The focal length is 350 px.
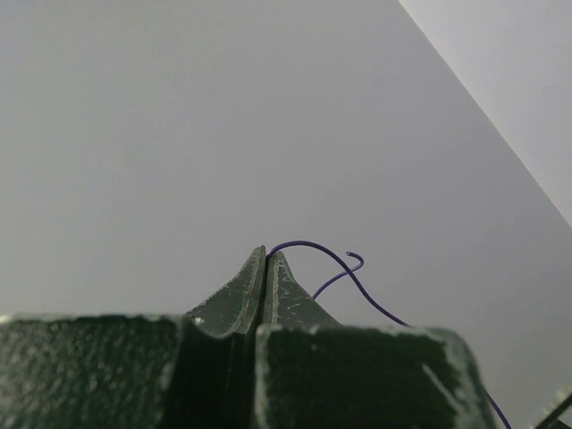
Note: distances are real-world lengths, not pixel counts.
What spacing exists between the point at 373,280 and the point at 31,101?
0.638 m

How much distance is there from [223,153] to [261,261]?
494 mm

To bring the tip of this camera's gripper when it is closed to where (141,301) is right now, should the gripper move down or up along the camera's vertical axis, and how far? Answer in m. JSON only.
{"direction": "down", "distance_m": 0.117}

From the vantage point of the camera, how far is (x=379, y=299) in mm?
651

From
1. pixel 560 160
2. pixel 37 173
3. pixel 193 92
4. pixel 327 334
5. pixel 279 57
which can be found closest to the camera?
pixel 327 334

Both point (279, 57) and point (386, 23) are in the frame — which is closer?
point (279, 57)

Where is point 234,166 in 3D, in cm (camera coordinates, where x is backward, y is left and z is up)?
(-59.9, 8.6, 8.6)

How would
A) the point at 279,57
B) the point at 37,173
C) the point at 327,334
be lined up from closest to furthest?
the point at 327,334 → the point at 37,173 → the point at 279,57

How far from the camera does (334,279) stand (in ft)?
2.076

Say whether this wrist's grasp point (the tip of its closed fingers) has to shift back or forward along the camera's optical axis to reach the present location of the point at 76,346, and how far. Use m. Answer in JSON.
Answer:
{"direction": "back", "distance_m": 0.117}

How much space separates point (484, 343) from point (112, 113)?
806mm

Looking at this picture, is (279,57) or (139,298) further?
(279,57)

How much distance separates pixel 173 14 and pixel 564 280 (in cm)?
93.5

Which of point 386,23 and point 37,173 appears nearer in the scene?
point 37,173

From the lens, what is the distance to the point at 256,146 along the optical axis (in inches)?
24.08

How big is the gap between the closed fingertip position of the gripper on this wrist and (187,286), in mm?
455

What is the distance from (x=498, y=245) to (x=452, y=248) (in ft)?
0.355

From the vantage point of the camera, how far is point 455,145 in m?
0.708

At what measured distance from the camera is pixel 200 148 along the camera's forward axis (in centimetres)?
58.7

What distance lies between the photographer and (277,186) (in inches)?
24.21

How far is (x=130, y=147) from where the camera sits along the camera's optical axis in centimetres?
56.0

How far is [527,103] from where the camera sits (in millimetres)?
659

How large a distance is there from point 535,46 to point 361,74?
0.956ft

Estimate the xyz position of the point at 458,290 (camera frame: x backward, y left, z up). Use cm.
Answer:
(-68.8, -34.5, -14.5)

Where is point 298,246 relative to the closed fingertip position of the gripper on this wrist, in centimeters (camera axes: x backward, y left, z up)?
(-47.2, -2.9, -3.5)

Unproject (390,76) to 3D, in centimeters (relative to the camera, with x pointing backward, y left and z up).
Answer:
(-68.5, -20.7, 27.6)

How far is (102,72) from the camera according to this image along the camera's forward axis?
1.833ft
